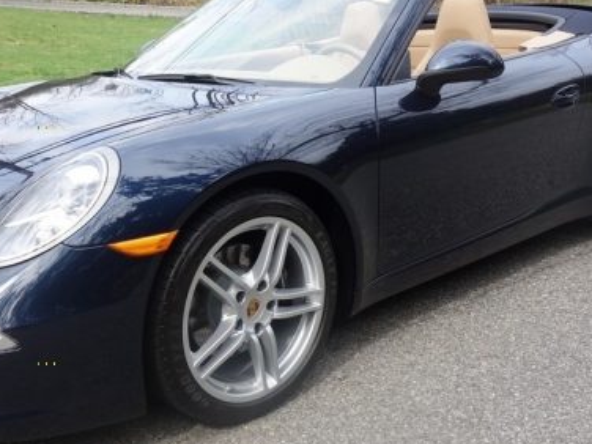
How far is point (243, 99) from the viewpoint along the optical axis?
2.80 metres

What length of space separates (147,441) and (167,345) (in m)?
0.36

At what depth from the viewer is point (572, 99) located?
3.70 m

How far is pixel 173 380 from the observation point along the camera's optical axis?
238 cm

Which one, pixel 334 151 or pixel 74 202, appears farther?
pixel 334 151

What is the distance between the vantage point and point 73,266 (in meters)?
2.13

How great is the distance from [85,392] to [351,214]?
106 centimetres

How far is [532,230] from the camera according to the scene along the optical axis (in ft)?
12.0

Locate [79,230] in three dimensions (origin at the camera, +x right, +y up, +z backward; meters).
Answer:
(-0.57, -0.02, -2.18)

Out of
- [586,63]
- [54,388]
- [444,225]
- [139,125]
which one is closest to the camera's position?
[54,388]

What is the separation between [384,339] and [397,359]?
0.17m

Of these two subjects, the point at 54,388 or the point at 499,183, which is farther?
the point at 499,183

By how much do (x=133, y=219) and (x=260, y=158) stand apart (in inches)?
18.9

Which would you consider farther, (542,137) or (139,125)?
(542,137)

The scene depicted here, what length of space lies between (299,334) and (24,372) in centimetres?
98

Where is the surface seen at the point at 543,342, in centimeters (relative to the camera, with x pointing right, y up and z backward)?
(90, -44, -314)

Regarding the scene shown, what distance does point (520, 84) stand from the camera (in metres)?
3.46

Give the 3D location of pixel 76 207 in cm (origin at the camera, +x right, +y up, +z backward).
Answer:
(-60, 4, -224)

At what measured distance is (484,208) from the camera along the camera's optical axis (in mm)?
3339

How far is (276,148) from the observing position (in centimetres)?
257

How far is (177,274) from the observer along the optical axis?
232 cm

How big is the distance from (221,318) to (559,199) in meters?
1.87

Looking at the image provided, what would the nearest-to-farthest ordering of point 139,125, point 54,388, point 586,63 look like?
point 54,388
point 139,125
point 586,63
